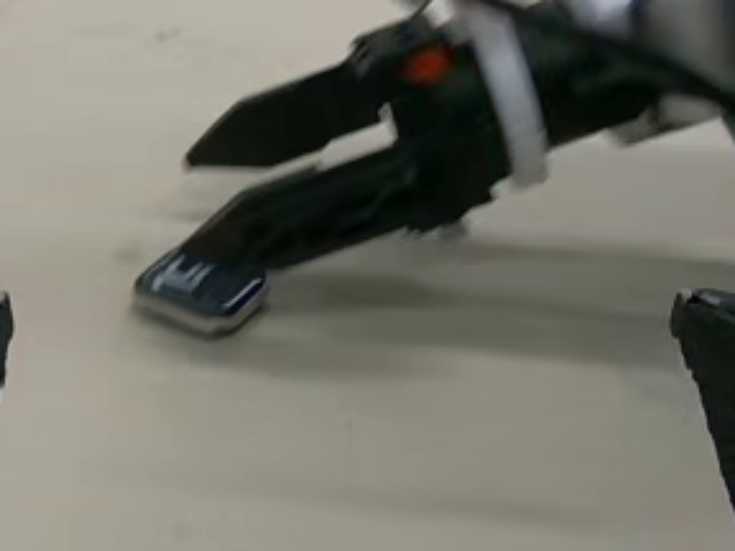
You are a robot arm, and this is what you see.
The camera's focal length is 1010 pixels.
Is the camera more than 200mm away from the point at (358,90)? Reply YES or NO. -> YES
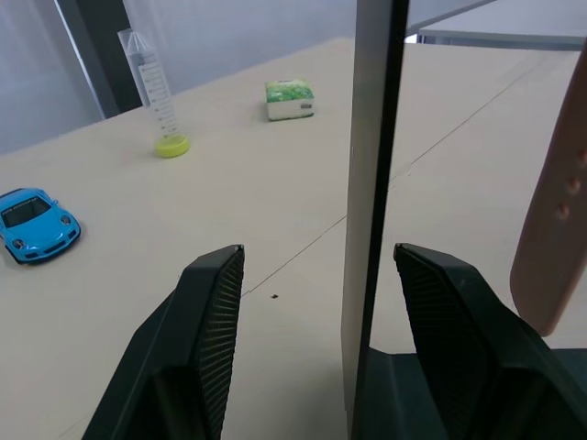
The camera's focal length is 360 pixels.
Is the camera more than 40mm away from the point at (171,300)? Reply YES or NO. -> YES
